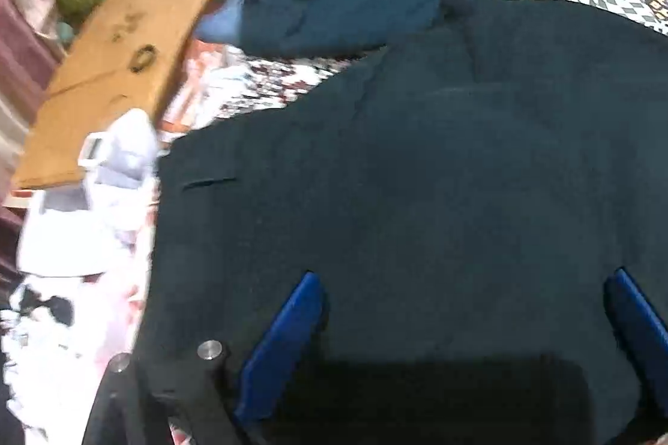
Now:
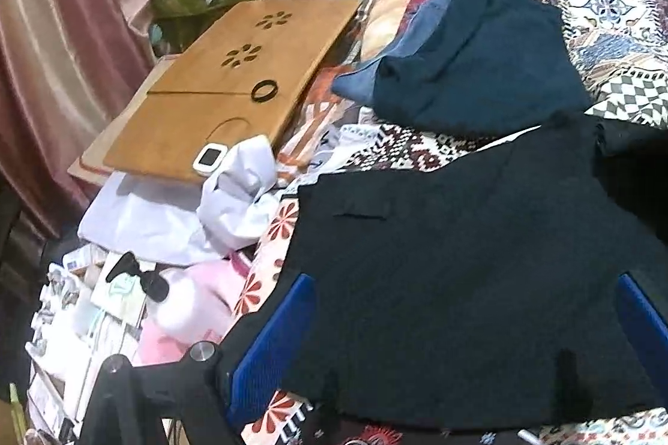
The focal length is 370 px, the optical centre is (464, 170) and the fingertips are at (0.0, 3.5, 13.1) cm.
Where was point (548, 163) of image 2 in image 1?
[432, 62]
